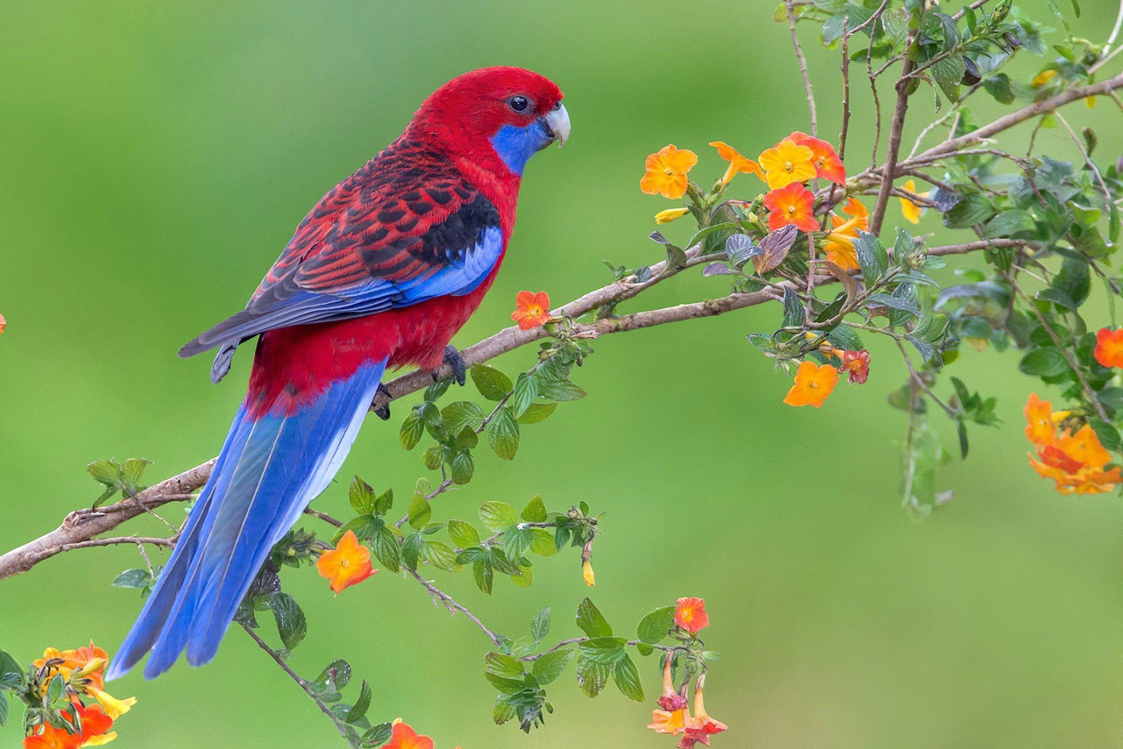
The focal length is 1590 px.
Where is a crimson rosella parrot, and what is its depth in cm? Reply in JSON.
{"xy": [344, 334], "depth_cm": 75.7}
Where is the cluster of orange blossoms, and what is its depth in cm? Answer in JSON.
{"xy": [677, 699], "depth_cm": 62.2}
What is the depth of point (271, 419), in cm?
72.1
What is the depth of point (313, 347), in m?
0.745
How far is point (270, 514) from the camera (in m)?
0.674
